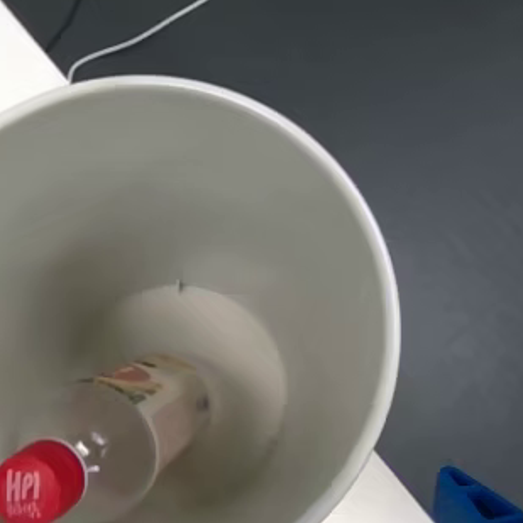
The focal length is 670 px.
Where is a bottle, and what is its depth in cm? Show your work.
Pixel: (99, 449)
Opposite edges: (54, 400), (147, 492)
Apparent span = sqrt((147 - 54)**2 + (492 - 400)**2) = 131 px
True span ~ 6.1 cm
Distance = focal length * true span / apparent span = 670 * 6.1 / 131 = 31.2 cm
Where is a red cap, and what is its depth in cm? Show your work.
Pixel: (34, 486)
Opposite edges: (16, 452), (58, 515)
Apparent span = sqrt((58 - 16)**2 + (515 - 452)**2) = 76 px
True span ~ 3.0 cm
Distance = focal length * true span / apparent span = 670 * 3.0 / 76 = 26.4 cm
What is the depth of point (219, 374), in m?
0.48
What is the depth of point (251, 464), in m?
0.45
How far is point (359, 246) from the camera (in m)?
0.27
